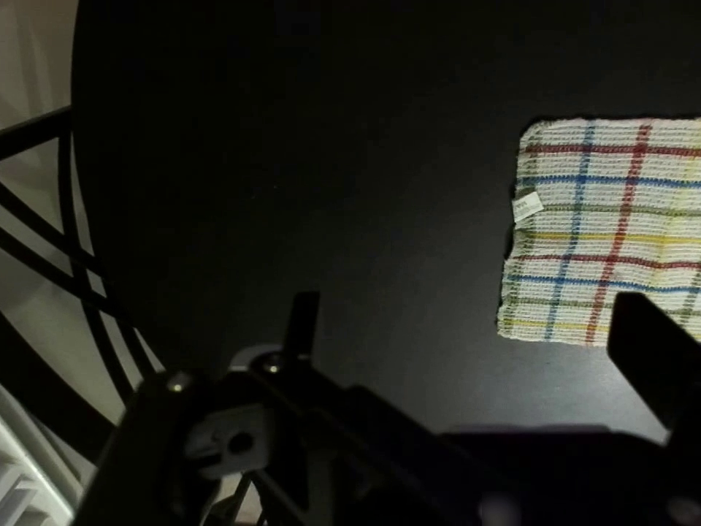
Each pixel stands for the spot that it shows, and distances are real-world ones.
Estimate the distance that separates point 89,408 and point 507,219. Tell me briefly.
Approximately 570 millimeters.
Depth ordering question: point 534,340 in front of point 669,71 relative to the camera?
No
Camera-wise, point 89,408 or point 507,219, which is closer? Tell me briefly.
Point 507,219 is nearer.
